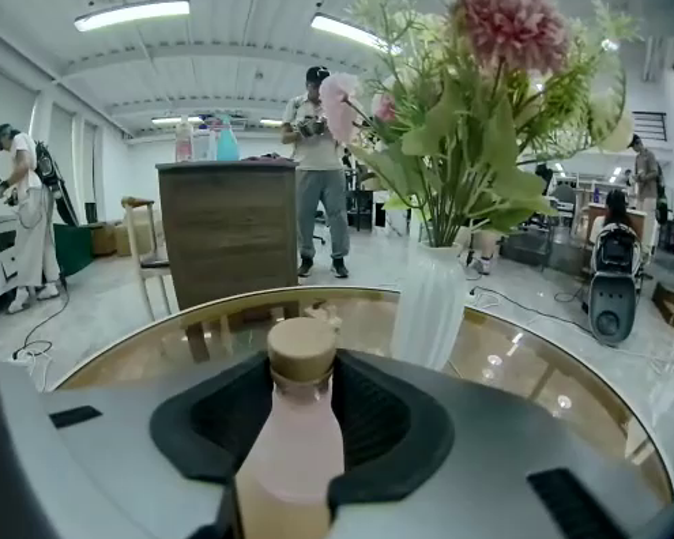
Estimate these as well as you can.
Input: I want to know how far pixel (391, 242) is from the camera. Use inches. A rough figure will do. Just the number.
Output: 117
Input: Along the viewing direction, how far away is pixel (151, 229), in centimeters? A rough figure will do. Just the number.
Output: 77
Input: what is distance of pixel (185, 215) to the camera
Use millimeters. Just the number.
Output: 518
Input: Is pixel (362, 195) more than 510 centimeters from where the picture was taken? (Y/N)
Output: N
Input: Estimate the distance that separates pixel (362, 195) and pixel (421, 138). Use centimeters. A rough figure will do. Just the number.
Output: 417
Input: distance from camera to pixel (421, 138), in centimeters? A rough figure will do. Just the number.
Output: 12
